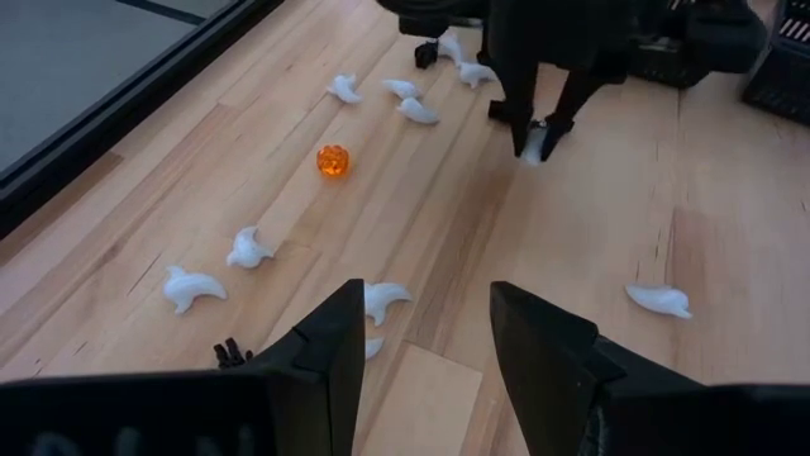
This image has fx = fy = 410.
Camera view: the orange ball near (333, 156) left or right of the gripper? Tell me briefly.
Left, judging by the image.

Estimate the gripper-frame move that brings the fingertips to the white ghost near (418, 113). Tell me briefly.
3 millimetres left, 33 millimetres up and 233 millimetres forward to get there.

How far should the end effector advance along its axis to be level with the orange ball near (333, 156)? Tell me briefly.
About 188 millimetres along the axis.

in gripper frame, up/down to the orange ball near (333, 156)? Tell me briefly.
Estimate: 8 millimetres up.

